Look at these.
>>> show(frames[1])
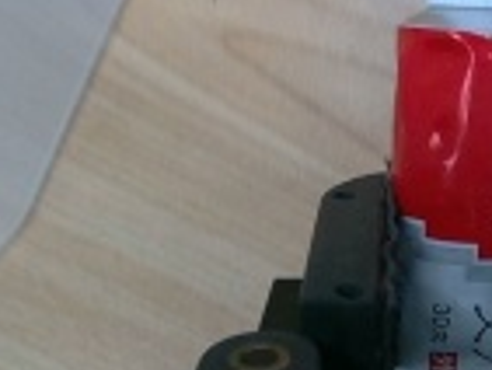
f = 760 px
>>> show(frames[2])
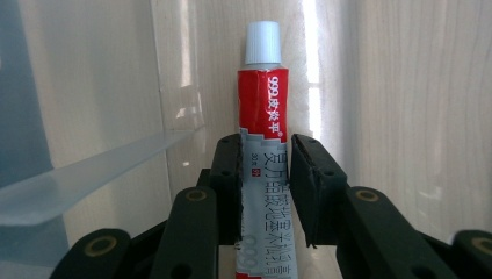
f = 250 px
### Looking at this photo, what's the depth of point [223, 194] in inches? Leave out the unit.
3.0

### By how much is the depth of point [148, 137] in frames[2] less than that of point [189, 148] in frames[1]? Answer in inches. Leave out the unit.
1.0

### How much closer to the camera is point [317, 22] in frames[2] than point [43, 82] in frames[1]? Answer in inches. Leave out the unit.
1.8

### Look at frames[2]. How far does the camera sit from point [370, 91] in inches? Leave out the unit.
4.7

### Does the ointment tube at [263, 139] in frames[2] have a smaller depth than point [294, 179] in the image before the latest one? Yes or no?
Yes

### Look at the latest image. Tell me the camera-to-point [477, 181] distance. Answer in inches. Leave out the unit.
4.9

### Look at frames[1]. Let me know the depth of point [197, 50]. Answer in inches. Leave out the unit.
6.0

